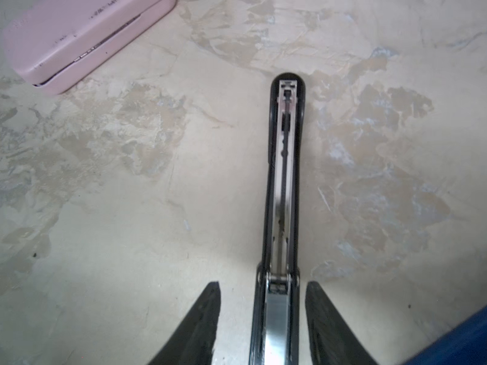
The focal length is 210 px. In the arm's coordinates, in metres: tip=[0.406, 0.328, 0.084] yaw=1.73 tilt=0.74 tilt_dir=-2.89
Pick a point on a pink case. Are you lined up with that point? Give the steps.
Pink case: at (64, 36)
Spot straight below the gripper: (267, 278)
Error right in the image ≈ -0.178 m
Error up in the image ≈ 0.191 m
Image right, in the arm's axes = (cos(yaw), sin(yaw)) = (cos(1.73), sin(1.73)) = (-0.159, 0.987)
Image up, in the arm's axes = (-sin(yaw), cos(yaw)) = (-0.987, -0.159)
Move = error right × image right + error up × image up = -0.178 × (-0.159, 0.987) + 0.191 × (-0.987, -0.159) = (-0.160, -0.206) m
Goal = tip + move = (0.406, 0.328) + (-0.160, -0.206) = (0.246, 0.122) m
Distance to move = √((-0.160)² + (-0.206)²) = 0.261 m
Lined up (within 0.02 m)? 0.261 ≥ 0.02, so no
